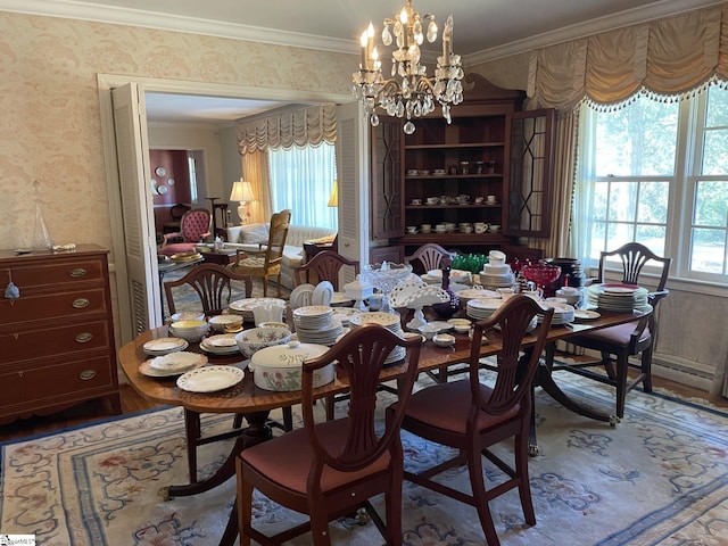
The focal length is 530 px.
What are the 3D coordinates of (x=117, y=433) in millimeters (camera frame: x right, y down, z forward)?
(-1447, 945, 3139)

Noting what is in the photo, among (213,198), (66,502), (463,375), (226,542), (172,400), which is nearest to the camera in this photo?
(172,400)

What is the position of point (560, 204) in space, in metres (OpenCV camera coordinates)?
(1.60, -0.56, 4.35)

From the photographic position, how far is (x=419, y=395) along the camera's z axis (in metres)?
2.40

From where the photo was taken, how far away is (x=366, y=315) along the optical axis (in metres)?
2.41

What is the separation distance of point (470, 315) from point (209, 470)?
153 cm

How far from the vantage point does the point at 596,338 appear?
3299 millimetres

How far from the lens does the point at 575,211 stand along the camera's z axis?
4.32 m

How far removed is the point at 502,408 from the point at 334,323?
29.6 inches

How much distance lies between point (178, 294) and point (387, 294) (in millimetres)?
5238

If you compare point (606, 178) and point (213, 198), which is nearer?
point (606, 178)

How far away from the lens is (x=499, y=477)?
2646 millimetres

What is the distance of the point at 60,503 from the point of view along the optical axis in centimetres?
246

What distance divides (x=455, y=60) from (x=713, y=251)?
95.5 inches

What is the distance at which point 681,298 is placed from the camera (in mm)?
3791

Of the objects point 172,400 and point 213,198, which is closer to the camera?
point 172,400

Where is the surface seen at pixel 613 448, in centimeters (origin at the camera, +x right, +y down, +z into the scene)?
(134, 94, 287)

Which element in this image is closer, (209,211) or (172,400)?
(172,400)

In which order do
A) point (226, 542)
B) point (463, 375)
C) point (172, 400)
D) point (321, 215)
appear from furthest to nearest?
point (321, 215) > point (463, 375) > point (226, 542) > point (172, 400)

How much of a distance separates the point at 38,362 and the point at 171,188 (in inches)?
342

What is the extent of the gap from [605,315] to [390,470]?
1.50 meters

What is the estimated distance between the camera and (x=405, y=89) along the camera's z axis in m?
2.62

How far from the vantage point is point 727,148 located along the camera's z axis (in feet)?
11.5
